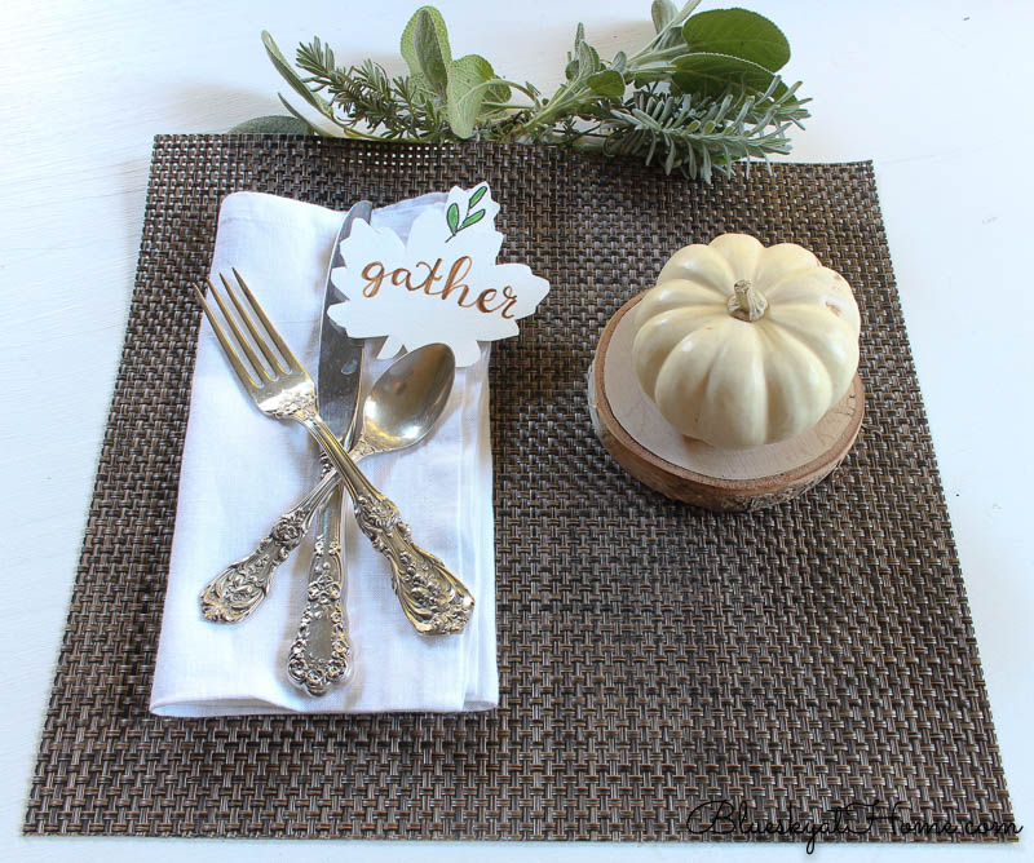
distance from camera to the silver knife, in mm? No need to be exact.
=> 502 mm
Need to know how long the silver fork is before moving on. (in mm) No need to be exact.
=> 172 mm
Let's figure out how wide the brown woven placemat is. (in mm) No need to be exact.
=> 364 mm
